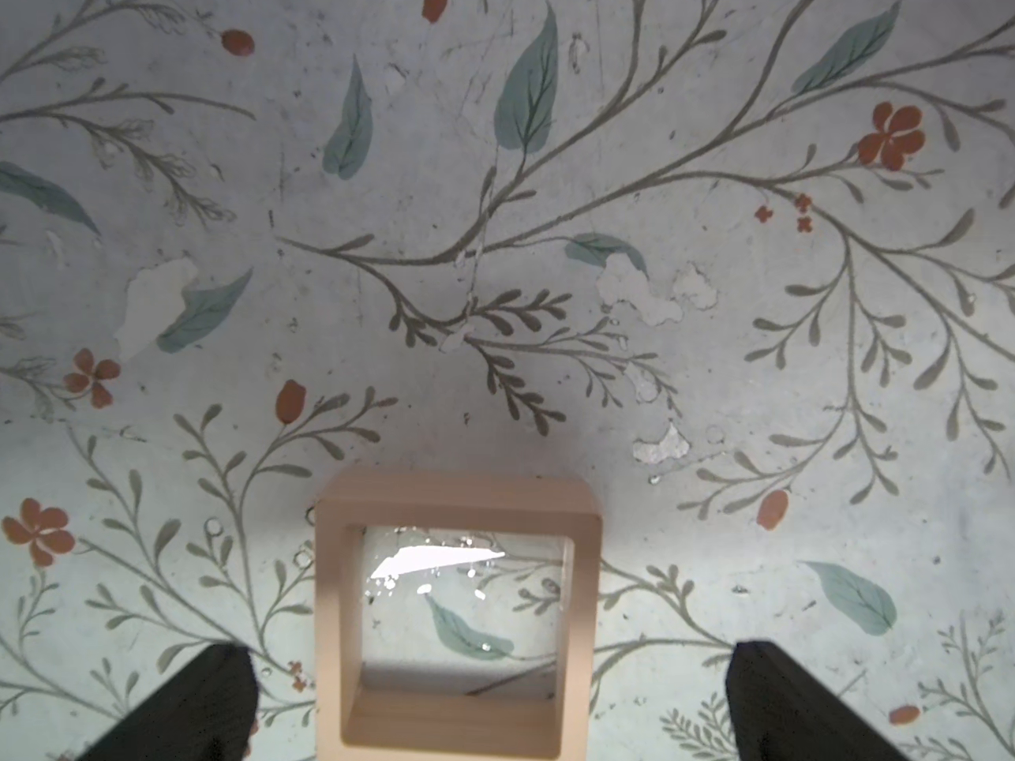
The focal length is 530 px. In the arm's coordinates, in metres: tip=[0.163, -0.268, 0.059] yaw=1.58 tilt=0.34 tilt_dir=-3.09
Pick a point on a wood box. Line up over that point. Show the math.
Wood box: pixel (452, 627)
Where the gripper would land: (508, 540)
Error right in the image: about -0.015 m
Error up in the image: about -0.025 m
Image right, in the arm's axes = (cos(yaw), sin(yaw)) = (cos(1.58), sin(1.58)) = (-0.009, 1.000)
Image up, in the arm's axes = (-sin(yaw), cos(yaw)) = (-1.000, -0.009)
Move = error right * image right + error up * image up = -0.015 * (-0.009, 1.000) + (-0.025) * (-1.000, -0.009) = (0.025, -0.015) m
Goal = tip + move = (0.163, -0.268) + (0.025, -0.015) = (0.188, -0.283) m
Length of the move = sqrt(0.025^2 + (-0.015)^2) = 0.029 m
Lined up before moving (within 0.02 m)? 0.029 >= 0.02, so no
